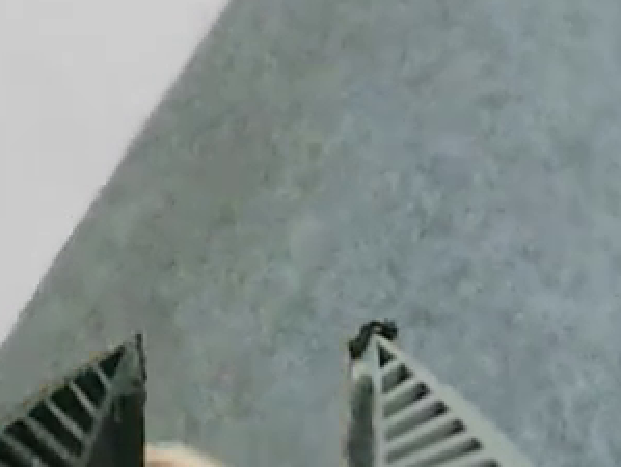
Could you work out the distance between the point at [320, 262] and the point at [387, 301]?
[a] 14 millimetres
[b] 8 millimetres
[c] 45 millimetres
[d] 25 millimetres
c
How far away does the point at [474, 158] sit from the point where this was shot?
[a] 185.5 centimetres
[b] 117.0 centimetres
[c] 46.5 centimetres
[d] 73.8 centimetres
c
